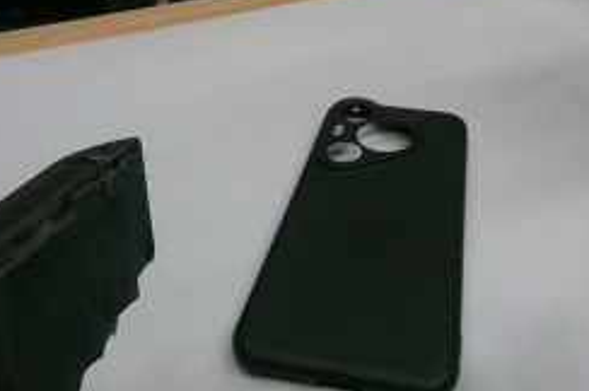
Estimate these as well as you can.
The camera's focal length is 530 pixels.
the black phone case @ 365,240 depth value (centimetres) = 21
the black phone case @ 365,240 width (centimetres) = 7
